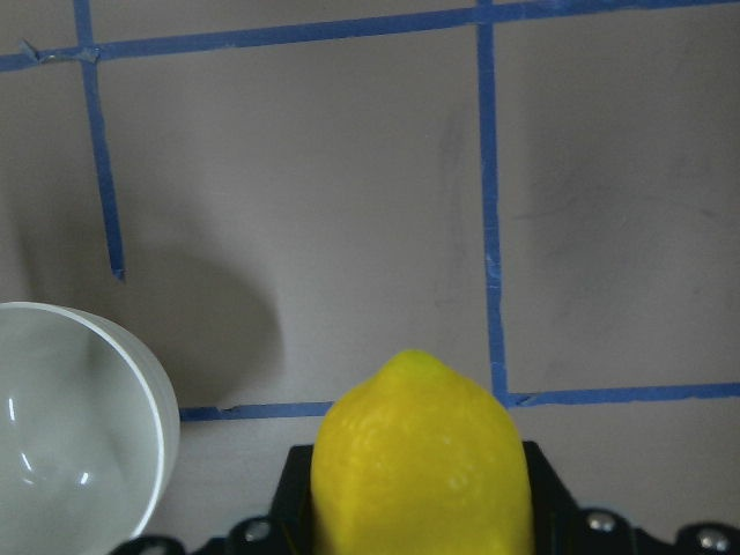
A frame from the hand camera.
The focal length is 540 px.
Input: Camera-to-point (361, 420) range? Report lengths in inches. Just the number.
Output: 5.0
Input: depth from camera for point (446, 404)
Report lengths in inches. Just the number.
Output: 4.9
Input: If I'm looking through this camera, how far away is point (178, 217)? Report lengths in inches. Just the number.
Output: 13.6
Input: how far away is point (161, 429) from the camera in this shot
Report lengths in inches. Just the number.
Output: 10.8
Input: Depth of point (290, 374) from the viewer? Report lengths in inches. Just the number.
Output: 14.1
